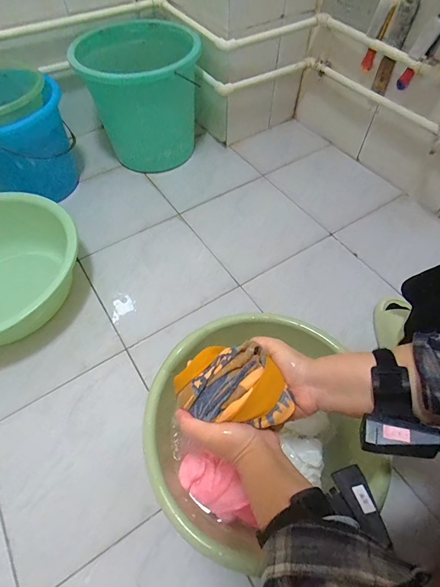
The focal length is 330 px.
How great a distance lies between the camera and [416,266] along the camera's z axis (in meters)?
0.99

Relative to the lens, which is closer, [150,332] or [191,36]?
[150,332]

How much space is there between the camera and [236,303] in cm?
80.4

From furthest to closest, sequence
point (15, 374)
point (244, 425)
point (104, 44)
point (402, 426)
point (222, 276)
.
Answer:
point (104, 44) → point (222, 276) → point (15, 374) → point (244, 425) → point (402, 426)

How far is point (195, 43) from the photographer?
937mm

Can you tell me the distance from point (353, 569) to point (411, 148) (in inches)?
40.37

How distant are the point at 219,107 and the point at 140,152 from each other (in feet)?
1.02

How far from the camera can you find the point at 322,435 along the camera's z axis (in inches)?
21.31

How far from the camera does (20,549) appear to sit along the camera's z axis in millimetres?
537

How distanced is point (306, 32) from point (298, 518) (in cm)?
125.3

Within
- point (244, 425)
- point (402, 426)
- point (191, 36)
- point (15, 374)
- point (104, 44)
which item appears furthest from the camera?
point (104, 44)

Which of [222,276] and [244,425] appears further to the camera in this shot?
[222,276]

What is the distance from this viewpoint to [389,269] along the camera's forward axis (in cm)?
100.2

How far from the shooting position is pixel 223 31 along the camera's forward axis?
915mm

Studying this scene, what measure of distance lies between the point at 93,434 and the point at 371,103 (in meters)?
1.14

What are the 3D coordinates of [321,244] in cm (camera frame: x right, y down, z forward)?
(27.5, -13.4, 89.6)

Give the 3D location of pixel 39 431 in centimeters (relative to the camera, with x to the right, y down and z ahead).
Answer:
(-34.7, 26.5, 63.3)

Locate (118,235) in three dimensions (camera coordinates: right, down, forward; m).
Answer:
(-0.281, -0.160, 0.910)

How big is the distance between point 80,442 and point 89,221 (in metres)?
0.60

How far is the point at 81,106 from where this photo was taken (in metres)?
1.12

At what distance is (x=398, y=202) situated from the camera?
39.33 inches

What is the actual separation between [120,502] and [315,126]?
4.324 ft

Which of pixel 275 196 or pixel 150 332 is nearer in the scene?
pixel 150 332
